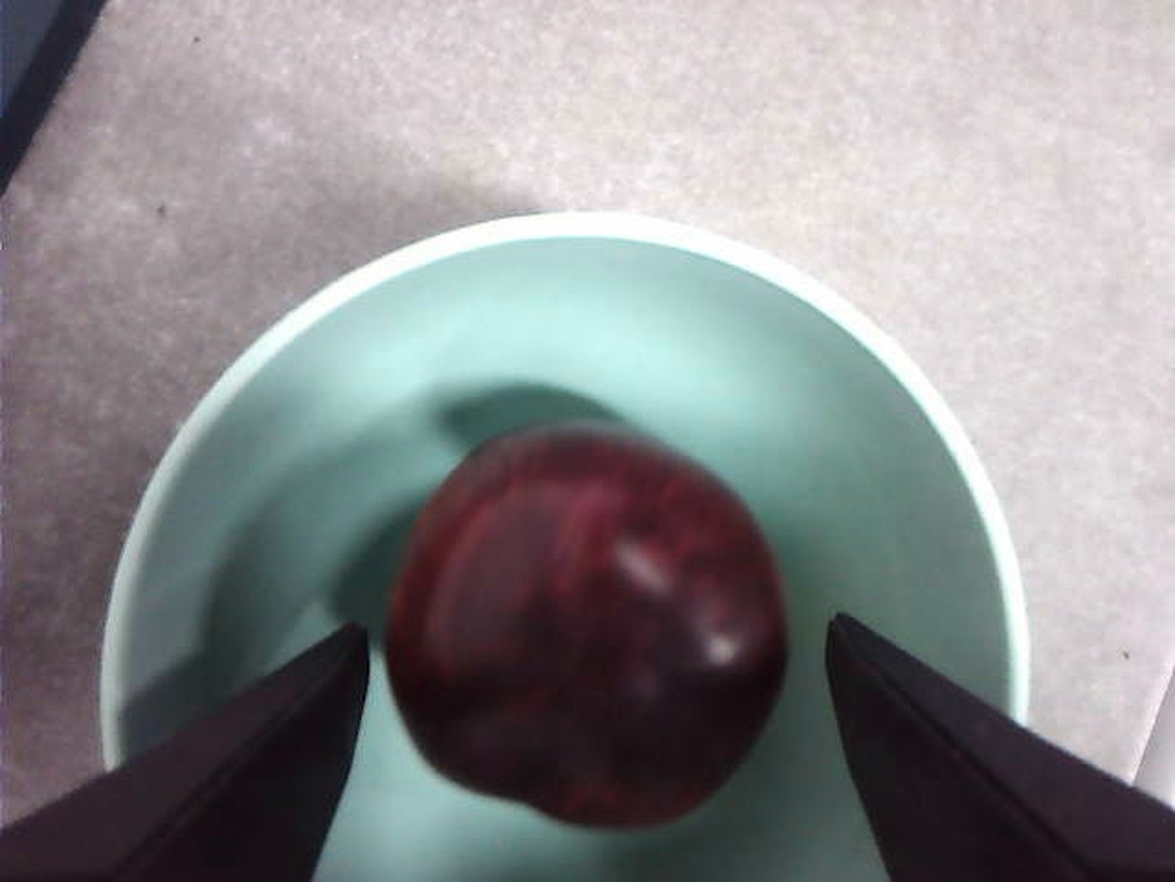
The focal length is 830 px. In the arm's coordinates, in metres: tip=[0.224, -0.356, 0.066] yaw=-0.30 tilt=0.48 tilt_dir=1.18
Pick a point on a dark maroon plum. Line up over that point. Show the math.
Dark maroon plum: pixel (588, 554)
Where the gripper would land: (608, 642)
Error right in the picture ≈ -0.003 m
Error up in the picture ≈ 0.014 m
Picture right, in the arm's axes = (cos(yaw), sin(yaw)) = (cos(-0.30), sin(-0.30)) = (0.955, -0.296)
Picture up, in the arm's axes = (-sin(yaw), cos(yaw)) = (0.296, 0.955)
Move = error right * picture right + error up * picture up = -0.003 * (0.955, -0.296) + 0.014 * (0.296, 0.955) = (0.001, 0.014) m
New position = tip + move = (0.224, -0.356) + (0.001, 0.014) = (0.225, -0.342) m
Length of the move = sqrt(0.001^2 + 0.014^2) = 0.014 m
Lined up already (within 0.02 m)? 0.014 < 0.02, so yes
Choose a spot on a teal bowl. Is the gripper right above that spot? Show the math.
Teal bowl: pixel (551, 230)
Where the gripper would land: (608, 642)
Error right in the picture ≈ -0.008 m
Error up in the picture ≈ 0.056 m
Picture right, in the arm's axes = (cos(yaw), sin(yaw)) = (cos(-0.30), sin(-0.30)) = (0.955, -0.296)
Picture up, in the arm's axes = (-sin(yaw), cos(yaw)) = (0.296, 0.955)
Move = error right * picture right + error up * picture up = -0.008 * (0.955, -0.296) + 0.056 * (0.296, 0.955) = (0.009, 0.056) m
New position = tip + move = (0.224, -0.356) + (0.009, 0.056) = (0.233, -0.300) m
Length of the move = sqrt(0.009^2 + 0.056^2) = 0.057 m
Lined up (within 0.02 m)? 0.057 >= 0.02, so no
